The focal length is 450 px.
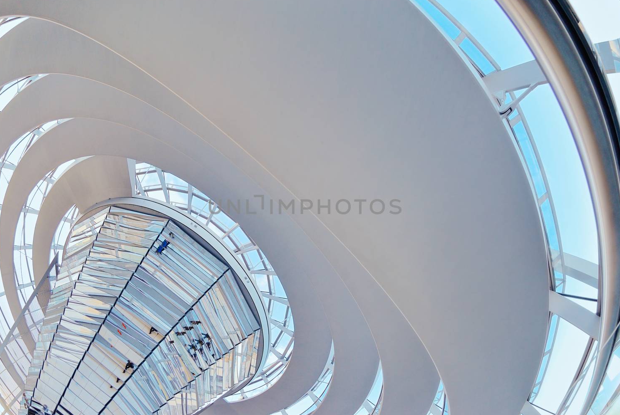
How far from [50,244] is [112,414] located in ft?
35.5

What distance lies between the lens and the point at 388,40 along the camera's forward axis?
7413mm

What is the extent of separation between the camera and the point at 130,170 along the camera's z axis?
763 inches

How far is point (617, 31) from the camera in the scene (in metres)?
4.90

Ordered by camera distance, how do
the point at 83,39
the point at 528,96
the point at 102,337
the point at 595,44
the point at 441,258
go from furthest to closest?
the point at 102,337
the point at 83,39
the point at 441,258
the point at 528,96
the point at 595,44

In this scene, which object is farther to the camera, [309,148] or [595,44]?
[309,148]

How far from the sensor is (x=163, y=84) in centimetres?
825

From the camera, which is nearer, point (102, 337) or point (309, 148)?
point (309, 148)

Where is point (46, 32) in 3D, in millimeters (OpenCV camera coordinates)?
(-7660, -5096, 13024)

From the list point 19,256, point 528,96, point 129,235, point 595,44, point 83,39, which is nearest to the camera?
point 595,44

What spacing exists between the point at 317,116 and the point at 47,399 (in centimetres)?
1309

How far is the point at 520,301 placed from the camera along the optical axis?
9483 mm

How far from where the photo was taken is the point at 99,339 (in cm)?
1560

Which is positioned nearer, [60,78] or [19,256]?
[60,78]

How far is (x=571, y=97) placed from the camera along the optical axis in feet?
20.0

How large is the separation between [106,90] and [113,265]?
6683mm

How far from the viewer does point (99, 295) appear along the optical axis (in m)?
16.8

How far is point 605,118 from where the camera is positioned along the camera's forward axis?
5.99 m

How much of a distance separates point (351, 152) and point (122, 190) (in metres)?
14.2

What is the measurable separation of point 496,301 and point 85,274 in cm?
1468

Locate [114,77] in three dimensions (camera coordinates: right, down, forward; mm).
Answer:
(-5321, -3541, 12192)

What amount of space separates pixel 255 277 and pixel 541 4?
20.0 m

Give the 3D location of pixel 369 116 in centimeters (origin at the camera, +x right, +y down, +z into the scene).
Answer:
(109, -165, 823)
